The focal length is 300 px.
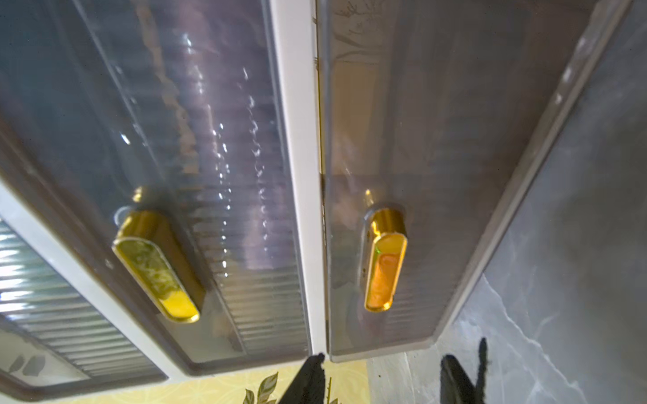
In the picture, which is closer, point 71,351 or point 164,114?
point 164,114

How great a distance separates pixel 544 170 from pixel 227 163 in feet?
0.358

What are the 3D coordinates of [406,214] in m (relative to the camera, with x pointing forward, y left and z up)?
(0.109, -0.032, -0.004)

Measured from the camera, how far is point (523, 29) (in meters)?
0.068

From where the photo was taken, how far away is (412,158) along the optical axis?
9.3 centimetres

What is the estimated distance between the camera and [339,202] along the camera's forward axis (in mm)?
103

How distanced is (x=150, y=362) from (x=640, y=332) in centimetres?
19.8

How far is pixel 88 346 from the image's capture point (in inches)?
6.02

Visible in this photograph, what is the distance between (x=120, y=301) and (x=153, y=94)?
0.084m

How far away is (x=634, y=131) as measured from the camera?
2.62 inches

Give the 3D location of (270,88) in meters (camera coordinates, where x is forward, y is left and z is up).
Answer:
(0.080, 0.013, 0.027)

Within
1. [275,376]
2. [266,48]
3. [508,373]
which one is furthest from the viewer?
[275,376]

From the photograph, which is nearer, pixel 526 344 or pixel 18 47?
pixel 18 47

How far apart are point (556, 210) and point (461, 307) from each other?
0.284 ft

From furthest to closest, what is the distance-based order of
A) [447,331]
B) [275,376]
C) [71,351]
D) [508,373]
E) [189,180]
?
[275,376], [447,331], [71,351], [508,373], [189,180]

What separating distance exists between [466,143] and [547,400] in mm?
98

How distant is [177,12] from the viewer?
70 millimetres

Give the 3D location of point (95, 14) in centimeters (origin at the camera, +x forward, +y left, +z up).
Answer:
(7.1, 4.6, 3.6)

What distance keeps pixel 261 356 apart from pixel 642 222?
6.91 inches

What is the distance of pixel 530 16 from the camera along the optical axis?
0.067 meters

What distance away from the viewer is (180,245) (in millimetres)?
116

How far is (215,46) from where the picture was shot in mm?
74

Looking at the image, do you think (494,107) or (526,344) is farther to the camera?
(526,344)
